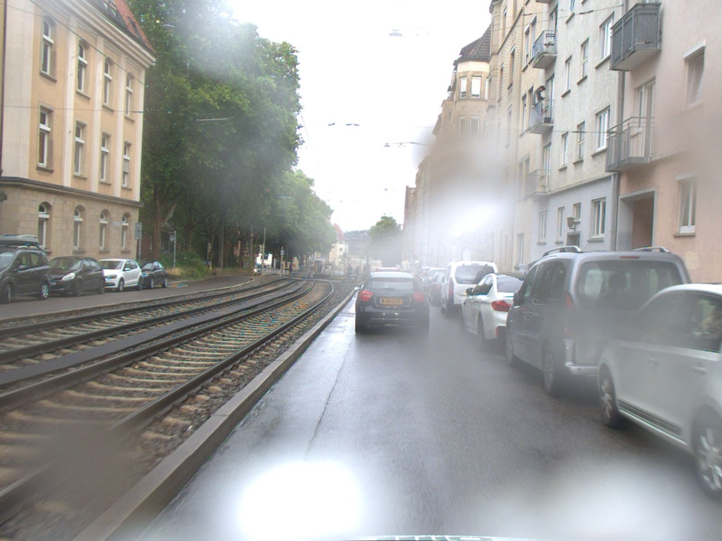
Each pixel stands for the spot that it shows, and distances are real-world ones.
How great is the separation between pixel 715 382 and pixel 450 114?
248 feet

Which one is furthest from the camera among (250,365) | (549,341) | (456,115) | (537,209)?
(456,115)

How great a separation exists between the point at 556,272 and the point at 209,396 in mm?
4594

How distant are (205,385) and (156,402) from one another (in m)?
1.71

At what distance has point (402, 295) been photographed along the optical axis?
54.3 ft

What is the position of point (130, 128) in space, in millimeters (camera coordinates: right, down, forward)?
(-14546, -8537, 46753)

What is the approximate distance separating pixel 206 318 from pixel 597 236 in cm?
1282

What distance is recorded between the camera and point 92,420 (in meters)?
7.34

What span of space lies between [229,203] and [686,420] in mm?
69901

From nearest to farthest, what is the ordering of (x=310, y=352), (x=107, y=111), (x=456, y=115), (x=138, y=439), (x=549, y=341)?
1. (x=138, y=439)
2. (x=549, y=341)
3. (x=310, y=352)
4. (x=107, y=111)
5. (x=456, y=115)

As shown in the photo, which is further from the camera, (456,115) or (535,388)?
(456,115)

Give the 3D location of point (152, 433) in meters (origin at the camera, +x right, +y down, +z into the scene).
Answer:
(-1.86, 1.39, 6.62)

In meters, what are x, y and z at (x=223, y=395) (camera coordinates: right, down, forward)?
(-1.63, 1.41, 8.71)

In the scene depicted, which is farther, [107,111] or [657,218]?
[107,111]

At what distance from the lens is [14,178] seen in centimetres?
3302

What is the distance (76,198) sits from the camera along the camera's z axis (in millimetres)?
38953

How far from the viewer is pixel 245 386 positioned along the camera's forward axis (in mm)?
8888

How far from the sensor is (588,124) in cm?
2470

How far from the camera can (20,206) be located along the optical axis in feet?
109

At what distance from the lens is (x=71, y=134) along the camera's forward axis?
37.8 m

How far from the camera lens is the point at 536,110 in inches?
1221

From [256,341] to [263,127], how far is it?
4359 centimetres

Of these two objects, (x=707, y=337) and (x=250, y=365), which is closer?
(x=707, y=337)
